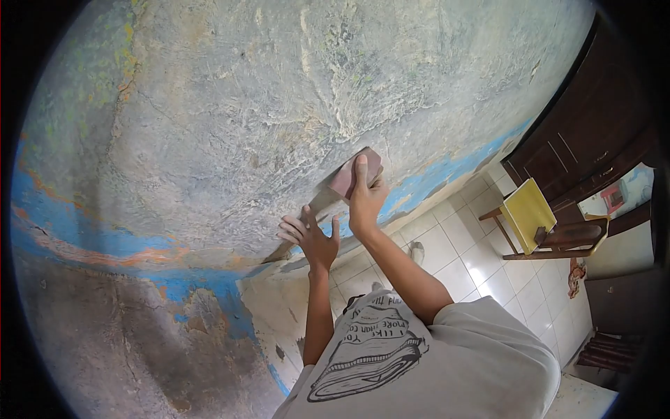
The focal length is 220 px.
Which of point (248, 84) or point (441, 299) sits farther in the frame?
point (441, 299)

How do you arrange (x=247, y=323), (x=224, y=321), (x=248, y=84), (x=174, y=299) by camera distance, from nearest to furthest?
1. (x=248, y=84)
2. (x=174, y=299)
3. (x=224, y=321)
4. (x=247, y=323)

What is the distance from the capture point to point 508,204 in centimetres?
108.2

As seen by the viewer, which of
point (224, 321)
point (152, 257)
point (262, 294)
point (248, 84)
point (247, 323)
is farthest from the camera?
point (262, 294)

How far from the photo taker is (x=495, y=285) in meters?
1.34

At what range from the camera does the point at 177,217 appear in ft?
0.81

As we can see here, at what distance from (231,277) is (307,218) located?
0.38m

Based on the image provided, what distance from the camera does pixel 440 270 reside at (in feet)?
4.78

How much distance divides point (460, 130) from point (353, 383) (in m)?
0.62

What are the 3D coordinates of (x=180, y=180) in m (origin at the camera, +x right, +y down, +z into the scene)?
(-0.189, -0.044, 0.201)

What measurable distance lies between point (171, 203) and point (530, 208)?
1.72 meters

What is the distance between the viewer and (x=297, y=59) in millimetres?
156

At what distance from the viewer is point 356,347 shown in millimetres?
337

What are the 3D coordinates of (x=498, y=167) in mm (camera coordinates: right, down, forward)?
(1467, -467, 1556)

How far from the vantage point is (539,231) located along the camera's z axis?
99.7 cm

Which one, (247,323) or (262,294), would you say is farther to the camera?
(262,294)

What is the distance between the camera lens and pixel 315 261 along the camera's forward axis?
19.59 inches

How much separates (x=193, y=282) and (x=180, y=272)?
0.09 metres

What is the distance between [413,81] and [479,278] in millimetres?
1680

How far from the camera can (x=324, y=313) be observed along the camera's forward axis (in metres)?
0.47

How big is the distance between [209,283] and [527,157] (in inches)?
91.57

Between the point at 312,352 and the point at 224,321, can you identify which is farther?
the point at 224,321

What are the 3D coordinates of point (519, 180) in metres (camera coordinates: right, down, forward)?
(1.669, -0.342, 1.460)
